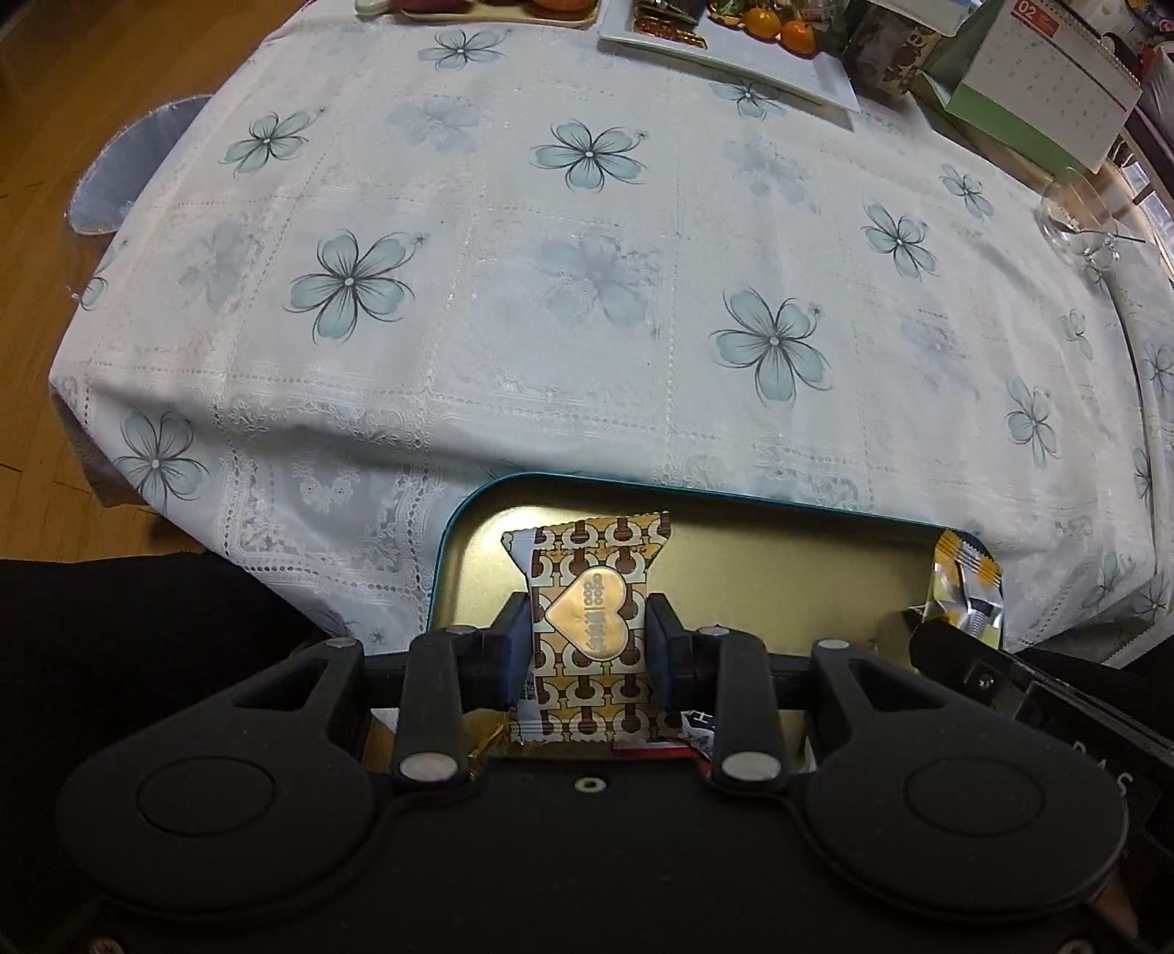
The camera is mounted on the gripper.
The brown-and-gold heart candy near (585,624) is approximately 2.2 cm in width.
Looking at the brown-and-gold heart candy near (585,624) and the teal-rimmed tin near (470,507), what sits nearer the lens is the brown-and-gold heart candy.
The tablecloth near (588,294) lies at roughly 29.6 cm from the camera.
